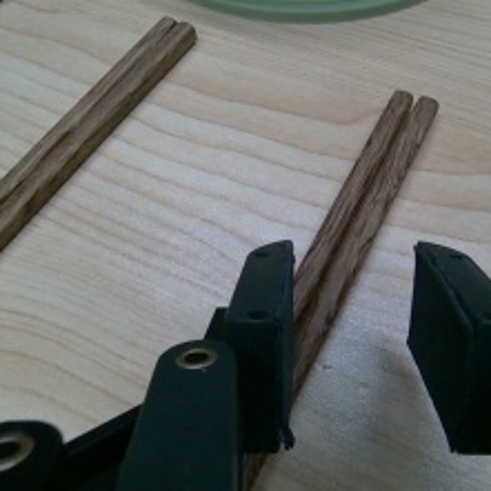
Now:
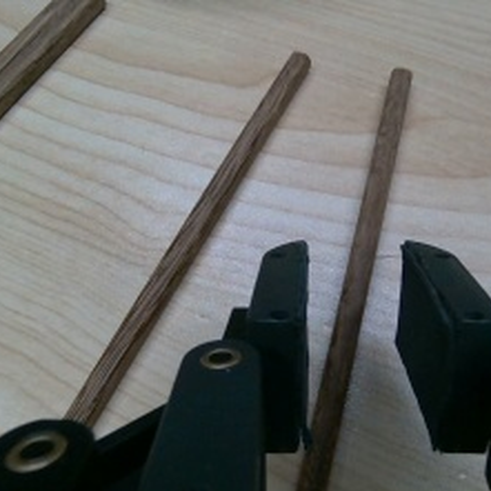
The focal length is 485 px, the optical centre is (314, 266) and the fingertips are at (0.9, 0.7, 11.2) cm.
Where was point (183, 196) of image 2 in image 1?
[292, 235]
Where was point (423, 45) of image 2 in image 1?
out of view
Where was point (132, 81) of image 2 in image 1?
[227, 115]
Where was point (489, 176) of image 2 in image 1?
out of view
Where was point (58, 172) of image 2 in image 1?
[157, 206]
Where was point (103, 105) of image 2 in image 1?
[199, 138]
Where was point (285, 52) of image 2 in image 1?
[383, 90]
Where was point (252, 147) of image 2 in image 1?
[364, 186]
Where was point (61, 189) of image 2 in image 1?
[161, 225]
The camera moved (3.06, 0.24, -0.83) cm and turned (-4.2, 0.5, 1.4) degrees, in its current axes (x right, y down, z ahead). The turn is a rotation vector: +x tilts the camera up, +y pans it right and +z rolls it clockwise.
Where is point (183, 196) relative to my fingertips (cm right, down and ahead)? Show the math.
Match in image 1: (292, 235)
Lens distortion: small
With the camera's turn undone = (292, 235) rotated by (4.2, -0.5, -1.4) degrees = (286, 200)
Disparity in x = 286 − 183 = 103 px
Pixels from centre = 286 − 314 = -28 px
Depth = (focal length × move right − pixels from centre × move ahead) / disparity = (485 × 3.06 − (-28) × (-0.83)) / 103 = (1484.1 − 23.24) / 103 = 1460.86 / 103 = 14.2 cm
Right of the camera = (x − centre x) × depth / focal length = (183 − 314) × 14.2 / 485 = -3.8 cm
Down from the camera = (y − centre y) × depth / focal length = (196 − 266) × 14.2 / 485 = -2.0 cm
Offset = (right, down, depth) − fingertips = (-3.8, -2.0, 14.2) − (0.9, 0.7, 11.2) = (-4.7, -2.7, 3.0) cm
Would closing now pinch that exact spot? no
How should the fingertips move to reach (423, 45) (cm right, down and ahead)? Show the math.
Match in image 1: out of view, so can't triangulate
Depth by eye ≈ 17.1 cm
Right of the camera = (x − centre x) × depth / focal length = (423 − 314) × 17.1 / 485 = 3.8 cm
Down from the camera = (y − centre y) × depth / focal length = (45 − 266) × 17.1 / 485 = -7.8 cm
Offset = (right, down, depth) − fingertips = (3.8, -7.8, 17.1) − (0.9, 0.7, 11.2) = (2.9, -8.5, 5.9) cm
Would closing now pinch that exact spot? no
